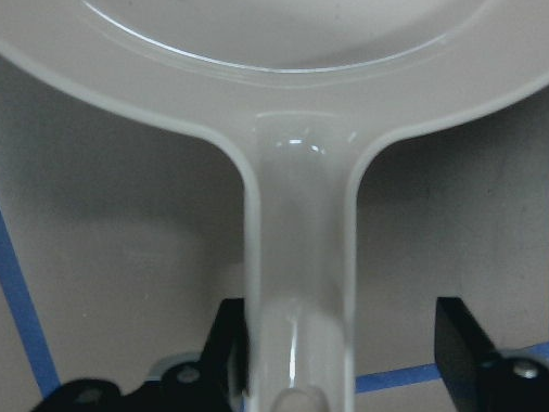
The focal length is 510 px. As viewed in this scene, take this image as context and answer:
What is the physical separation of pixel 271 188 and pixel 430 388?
15.2 cm

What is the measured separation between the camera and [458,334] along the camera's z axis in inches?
4.98

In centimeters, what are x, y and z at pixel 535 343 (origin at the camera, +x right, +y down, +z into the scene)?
(12.6, 6.7, 23.9)

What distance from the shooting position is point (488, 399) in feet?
0.344

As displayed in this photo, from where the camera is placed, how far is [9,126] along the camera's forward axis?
19.6 centimetres

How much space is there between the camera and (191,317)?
0.226m

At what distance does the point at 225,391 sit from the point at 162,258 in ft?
0.362

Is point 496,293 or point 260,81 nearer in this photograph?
point 260,81

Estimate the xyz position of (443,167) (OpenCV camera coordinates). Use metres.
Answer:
(0.070, -0.016, 0.208)

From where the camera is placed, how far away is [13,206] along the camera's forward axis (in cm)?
20.6

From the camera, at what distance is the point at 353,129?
15.5 centimetres

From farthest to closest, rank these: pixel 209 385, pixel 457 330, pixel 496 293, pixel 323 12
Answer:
pixel 496 293 > pixel 323 12 > pixel 457 330 > pixel 209 385

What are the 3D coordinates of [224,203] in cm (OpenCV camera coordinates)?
(-2.0, -0.1, 20.9)

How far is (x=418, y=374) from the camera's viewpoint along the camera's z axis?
0.242 m

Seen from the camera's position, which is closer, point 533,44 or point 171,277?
point 533,44

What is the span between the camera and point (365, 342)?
0.768 feet

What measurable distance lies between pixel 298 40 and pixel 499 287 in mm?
143

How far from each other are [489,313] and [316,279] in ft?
0.388

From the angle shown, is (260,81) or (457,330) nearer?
(457,330)

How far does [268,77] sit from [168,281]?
9.6 centimetres

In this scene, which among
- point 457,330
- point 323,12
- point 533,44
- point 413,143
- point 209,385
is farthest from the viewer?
point 413,143

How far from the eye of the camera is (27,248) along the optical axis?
21.2 cm

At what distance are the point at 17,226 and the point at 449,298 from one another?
0.167m
